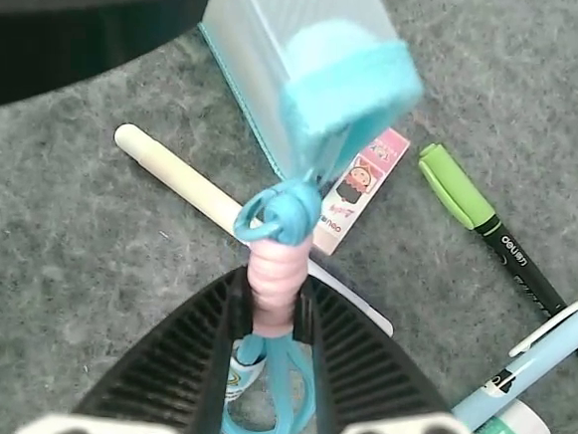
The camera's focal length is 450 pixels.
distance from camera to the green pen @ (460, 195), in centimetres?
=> approx. 19.6 cm
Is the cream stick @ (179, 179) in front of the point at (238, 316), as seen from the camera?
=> no
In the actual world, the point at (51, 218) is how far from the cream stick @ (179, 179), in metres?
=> approx. 0.057 m
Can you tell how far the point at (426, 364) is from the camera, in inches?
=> approx. 7.7 in
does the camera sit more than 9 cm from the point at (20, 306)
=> yes
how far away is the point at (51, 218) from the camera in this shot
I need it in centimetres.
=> approx. 19.5 cm
